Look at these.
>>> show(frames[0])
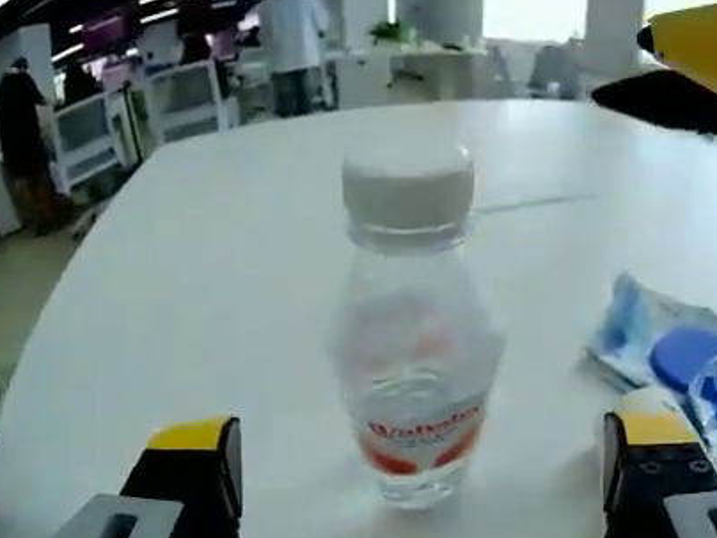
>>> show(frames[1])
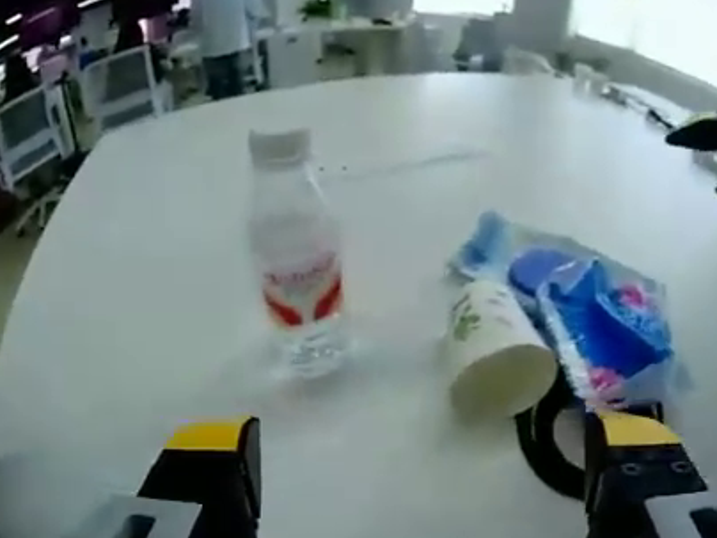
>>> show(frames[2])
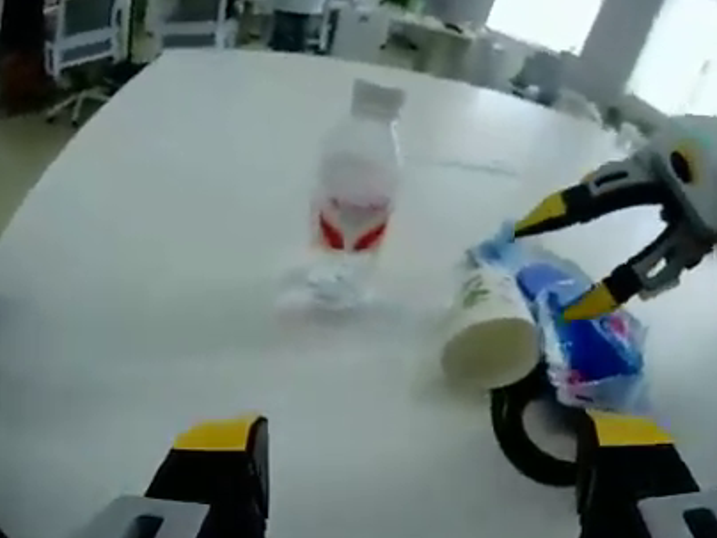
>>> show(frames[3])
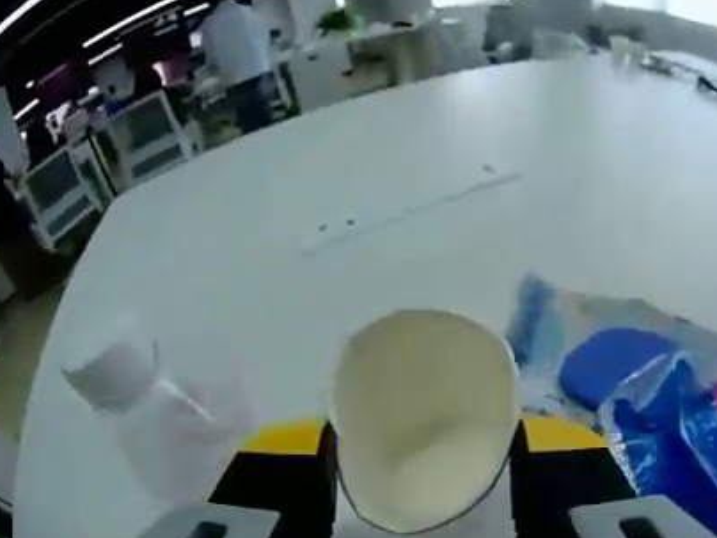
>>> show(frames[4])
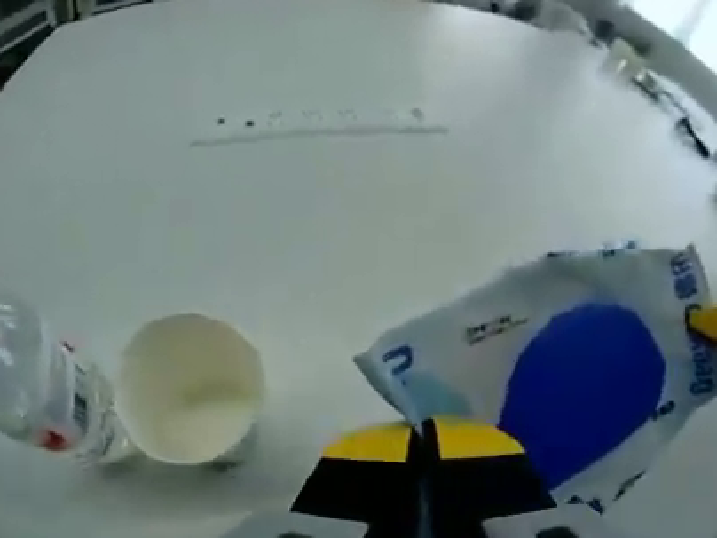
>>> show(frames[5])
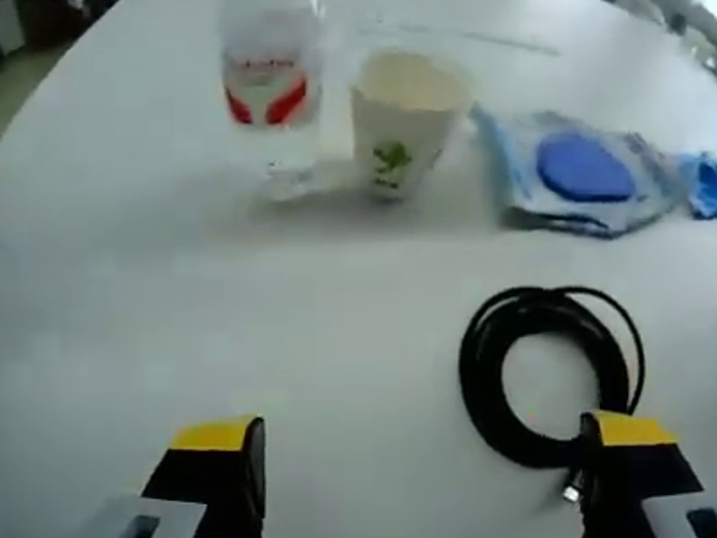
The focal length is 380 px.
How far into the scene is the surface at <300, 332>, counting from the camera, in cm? 19.6cm
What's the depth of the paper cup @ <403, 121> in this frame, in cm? 18.1cm
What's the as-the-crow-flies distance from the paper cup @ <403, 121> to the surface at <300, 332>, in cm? 12.2cm
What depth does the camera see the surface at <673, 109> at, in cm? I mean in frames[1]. 109.5cm
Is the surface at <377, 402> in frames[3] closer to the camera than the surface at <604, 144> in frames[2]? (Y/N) Y
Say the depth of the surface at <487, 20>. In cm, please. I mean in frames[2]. 357.3cm
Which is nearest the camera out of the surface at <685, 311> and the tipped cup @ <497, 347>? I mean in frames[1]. The tipped cup @ <497, 347>
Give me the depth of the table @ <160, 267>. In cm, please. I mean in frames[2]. 29.6cm
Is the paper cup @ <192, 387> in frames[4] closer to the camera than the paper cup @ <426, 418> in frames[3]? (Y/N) N
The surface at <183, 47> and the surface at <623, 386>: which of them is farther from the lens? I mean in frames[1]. The surface at <183, 47>
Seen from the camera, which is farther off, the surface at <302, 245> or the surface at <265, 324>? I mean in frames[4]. The surface at <302, 245>
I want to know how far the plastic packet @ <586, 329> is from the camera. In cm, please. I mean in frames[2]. 27.7cm
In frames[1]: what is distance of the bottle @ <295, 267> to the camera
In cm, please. 19.6cm
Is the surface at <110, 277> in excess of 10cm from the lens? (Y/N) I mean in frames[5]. Y
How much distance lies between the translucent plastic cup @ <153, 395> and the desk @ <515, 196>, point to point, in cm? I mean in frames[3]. 40.9cm
